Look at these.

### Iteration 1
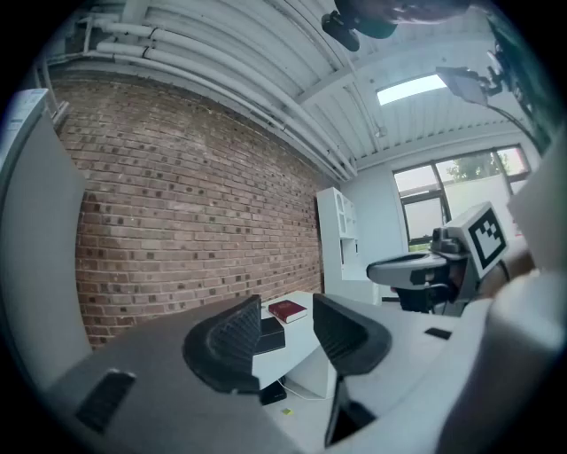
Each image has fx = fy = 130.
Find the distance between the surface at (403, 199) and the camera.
approx. 7.1 feet
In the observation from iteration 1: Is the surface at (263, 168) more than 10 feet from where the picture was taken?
nope
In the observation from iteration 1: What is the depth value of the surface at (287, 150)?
approx. 5.3 feet

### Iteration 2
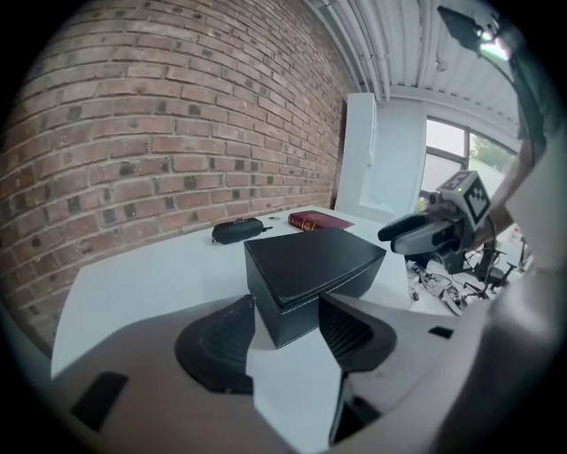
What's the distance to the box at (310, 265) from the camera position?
approx. 0.5 feet
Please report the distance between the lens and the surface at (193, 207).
approx. 1.3 feet
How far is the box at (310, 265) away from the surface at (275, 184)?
approx. 2.0 feet
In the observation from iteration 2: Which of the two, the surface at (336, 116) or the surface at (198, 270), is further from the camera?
the surface at (336, 116)
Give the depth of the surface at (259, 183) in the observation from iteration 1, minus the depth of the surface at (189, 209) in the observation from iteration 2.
2.6 feet
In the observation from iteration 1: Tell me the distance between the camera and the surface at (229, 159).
approx. 3.2 feet
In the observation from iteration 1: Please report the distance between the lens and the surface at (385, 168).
approx. 7.3 feet
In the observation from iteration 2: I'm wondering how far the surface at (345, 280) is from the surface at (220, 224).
approx. 1.1 feet
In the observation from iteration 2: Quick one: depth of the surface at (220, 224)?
approx. 1.2 feet
